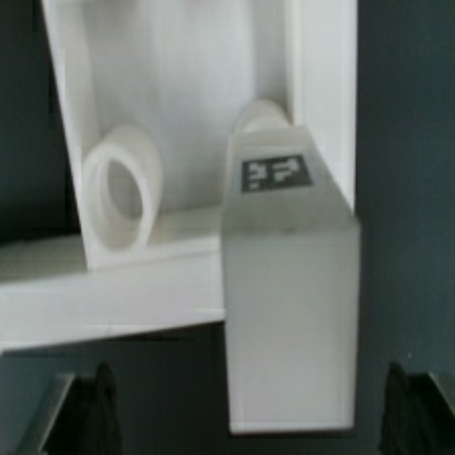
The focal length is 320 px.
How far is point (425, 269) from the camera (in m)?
0.18
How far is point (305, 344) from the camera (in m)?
0.08
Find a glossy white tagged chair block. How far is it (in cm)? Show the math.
Position in the image: (289, 285)
Endpoints: (224, 267), (358, 267)
Size in the image = 358 - 224 = 134 px
Actual size: about 3.0 cm
Depth = focal length * actual size / size in the image = 320 * 3.0 / 134 = 7.2 cm
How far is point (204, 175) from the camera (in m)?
0.17
